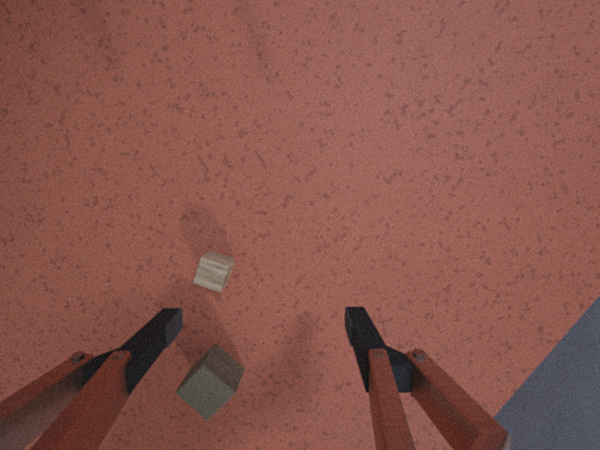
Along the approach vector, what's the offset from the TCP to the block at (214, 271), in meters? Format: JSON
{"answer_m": 0.057}

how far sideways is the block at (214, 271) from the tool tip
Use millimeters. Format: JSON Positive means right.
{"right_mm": -41}

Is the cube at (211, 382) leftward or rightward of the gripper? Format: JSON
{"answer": "left"}

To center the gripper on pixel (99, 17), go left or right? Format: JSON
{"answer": "left"}

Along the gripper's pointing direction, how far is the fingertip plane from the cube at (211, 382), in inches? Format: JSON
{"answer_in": 1.8}

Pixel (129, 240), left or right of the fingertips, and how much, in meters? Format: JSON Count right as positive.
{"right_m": -0.110}

